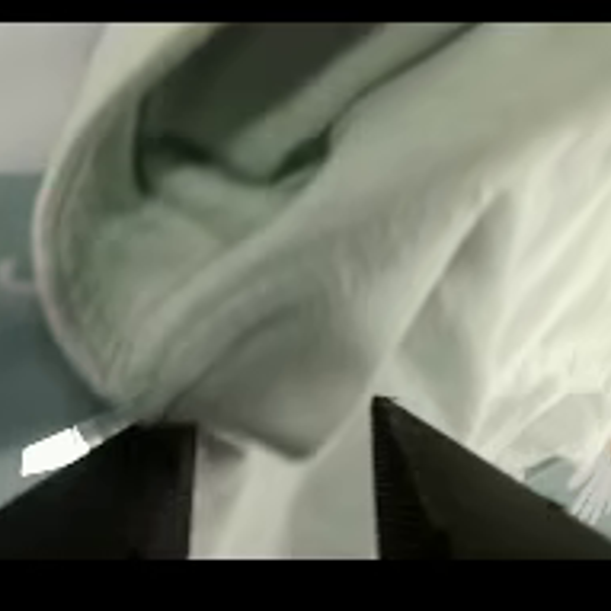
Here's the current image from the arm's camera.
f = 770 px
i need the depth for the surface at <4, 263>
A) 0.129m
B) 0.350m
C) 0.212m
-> A) 0.129m
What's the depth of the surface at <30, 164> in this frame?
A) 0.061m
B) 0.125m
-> B) 0.125m
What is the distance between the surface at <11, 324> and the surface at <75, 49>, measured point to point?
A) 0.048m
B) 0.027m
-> A) 0.048m
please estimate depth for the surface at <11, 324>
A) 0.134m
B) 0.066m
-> A) 0.134m
